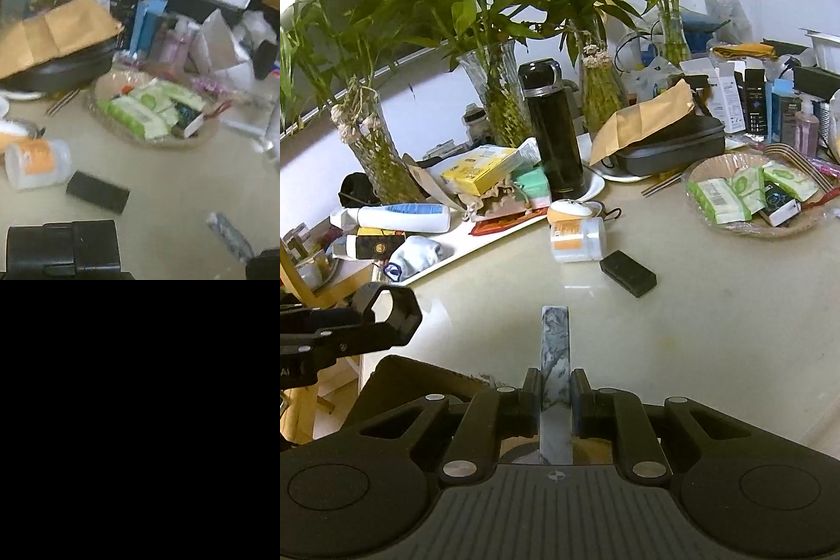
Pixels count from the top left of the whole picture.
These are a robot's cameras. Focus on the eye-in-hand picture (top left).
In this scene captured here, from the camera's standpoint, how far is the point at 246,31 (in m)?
1.165

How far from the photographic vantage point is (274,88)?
3.616 feet

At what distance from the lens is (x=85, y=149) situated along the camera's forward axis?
1.660 ft

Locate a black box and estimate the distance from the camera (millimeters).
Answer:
(63,266), 126 millimeters

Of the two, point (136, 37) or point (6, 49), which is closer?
point (6, 49)

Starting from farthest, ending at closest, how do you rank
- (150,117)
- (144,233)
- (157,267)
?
1. (150,117)
2. (144,233)
3. (157,267)

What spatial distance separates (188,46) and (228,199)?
1.427ft

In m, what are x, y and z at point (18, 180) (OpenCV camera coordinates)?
(-0.125, 0.041, 0.370)

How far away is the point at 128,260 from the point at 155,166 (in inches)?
7.16

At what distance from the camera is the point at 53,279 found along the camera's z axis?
0.408ft

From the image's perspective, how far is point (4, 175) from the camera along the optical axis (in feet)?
1.335

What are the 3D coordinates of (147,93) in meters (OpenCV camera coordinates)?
(0.015, -0.078, 0.622)

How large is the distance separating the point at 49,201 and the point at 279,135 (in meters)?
0.465

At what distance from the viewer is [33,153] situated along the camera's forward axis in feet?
1.230

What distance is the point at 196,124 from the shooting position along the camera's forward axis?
1.960 ft

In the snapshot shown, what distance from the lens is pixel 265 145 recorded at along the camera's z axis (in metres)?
0.695

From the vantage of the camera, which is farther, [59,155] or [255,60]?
[255,60]

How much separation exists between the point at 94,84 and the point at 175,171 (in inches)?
8.17
